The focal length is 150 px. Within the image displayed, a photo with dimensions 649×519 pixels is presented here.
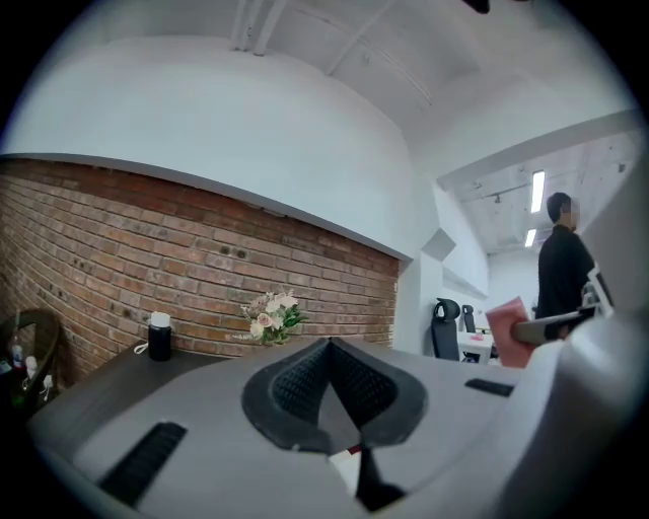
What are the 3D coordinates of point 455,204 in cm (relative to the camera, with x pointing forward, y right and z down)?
(218.7, 230.9, -102.3)

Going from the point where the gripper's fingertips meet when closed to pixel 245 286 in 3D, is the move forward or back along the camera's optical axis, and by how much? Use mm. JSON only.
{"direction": "forward", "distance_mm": 491}

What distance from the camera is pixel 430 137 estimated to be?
3.638ft

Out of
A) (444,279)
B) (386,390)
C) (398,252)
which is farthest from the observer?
(444,279)

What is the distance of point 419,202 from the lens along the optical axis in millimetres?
1076

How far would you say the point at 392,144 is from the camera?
1.20m

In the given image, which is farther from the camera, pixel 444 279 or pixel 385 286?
pixel 444 279

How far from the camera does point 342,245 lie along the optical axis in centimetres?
88.9

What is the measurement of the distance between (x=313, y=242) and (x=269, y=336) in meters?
0.50

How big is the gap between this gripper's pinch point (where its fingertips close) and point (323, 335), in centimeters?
72.4

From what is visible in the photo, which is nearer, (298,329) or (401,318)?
(298,329)

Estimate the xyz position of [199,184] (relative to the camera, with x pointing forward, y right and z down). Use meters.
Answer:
(0.474, -0.524, -0.309)

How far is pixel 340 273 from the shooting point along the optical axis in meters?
0.86

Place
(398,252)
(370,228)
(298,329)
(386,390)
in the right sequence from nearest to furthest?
1. (386,390)
2. (298,329)
3. (370,228)
4. (398,252)

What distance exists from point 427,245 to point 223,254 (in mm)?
1244

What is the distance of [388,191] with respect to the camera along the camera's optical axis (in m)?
0.99

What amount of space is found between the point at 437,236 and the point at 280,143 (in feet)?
3.74

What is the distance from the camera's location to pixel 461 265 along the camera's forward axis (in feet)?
5.89

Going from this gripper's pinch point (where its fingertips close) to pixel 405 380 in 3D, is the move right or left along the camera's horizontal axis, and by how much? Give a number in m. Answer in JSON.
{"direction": "right", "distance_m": 0.024}

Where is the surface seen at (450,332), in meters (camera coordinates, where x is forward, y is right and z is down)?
(0.888, 0.911, 0.538)

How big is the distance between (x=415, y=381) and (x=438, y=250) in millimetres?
1332

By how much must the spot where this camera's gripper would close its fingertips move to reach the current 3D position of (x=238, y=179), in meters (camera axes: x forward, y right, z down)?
(0.392, -0.353, -0.367)

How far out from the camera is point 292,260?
0.72 m

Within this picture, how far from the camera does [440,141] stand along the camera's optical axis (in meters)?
1.01

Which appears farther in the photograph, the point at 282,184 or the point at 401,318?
the point at 401,318

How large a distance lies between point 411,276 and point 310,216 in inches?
32.88

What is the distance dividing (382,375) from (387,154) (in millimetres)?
1491
